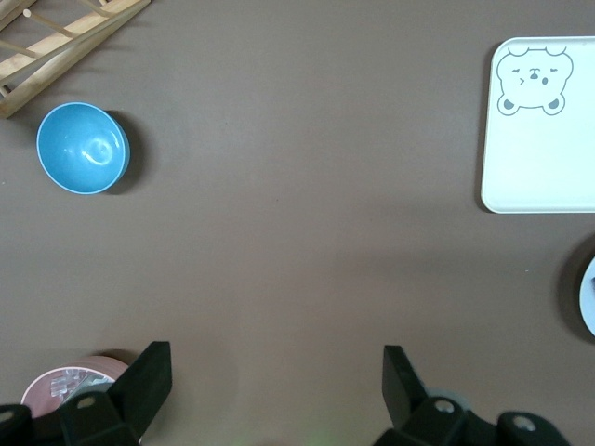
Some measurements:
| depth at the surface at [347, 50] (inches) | 22 |
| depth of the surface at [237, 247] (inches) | 24 |
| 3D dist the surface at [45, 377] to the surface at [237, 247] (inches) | 15 |
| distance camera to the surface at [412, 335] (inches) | 25 |
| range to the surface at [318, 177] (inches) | 23 |
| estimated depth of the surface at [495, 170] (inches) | 23 |
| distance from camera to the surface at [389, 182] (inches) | 23 |
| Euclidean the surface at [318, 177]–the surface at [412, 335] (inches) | 13 |
